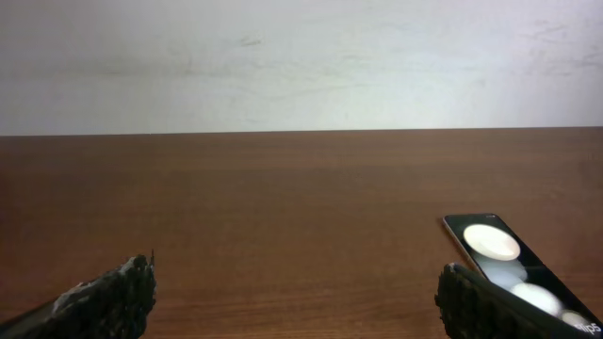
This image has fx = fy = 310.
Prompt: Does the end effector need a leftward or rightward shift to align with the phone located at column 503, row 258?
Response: right

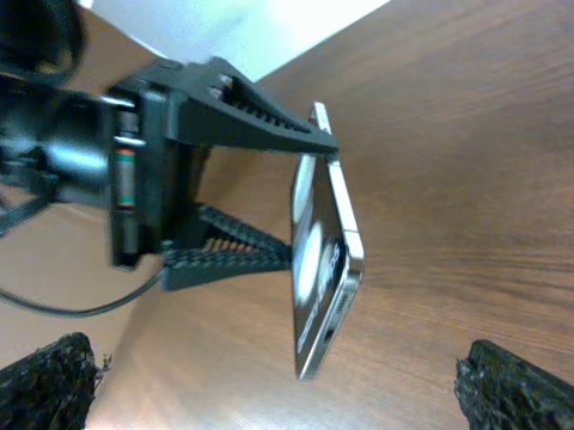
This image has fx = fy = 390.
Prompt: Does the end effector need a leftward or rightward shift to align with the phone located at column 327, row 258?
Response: right

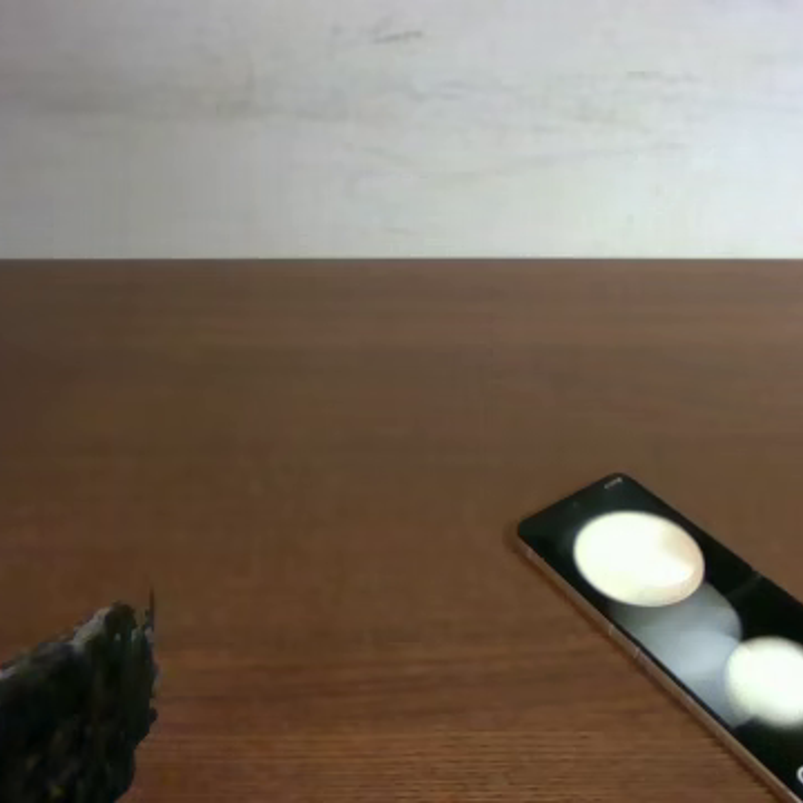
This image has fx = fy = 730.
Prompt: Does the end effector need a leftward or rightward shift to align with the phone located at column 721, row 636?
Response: right

